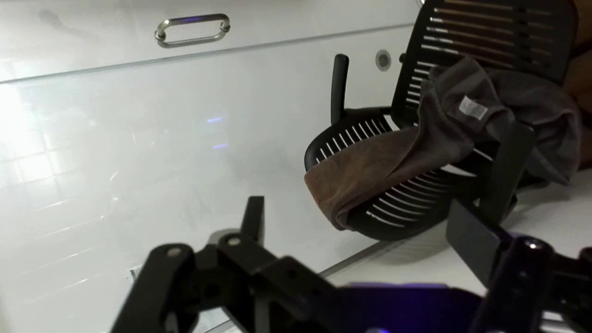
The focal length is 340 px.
Query: Give me the depth of point x=132, y=77. In centimetres, please.
Result: 113.1
Query: What's the distance from my viewpoint to point x=267, y=50, in centimetres?
Result: 128.0
Query: depth from camera for point x=408, y=127
In centimetres, please.
Result: 115.0
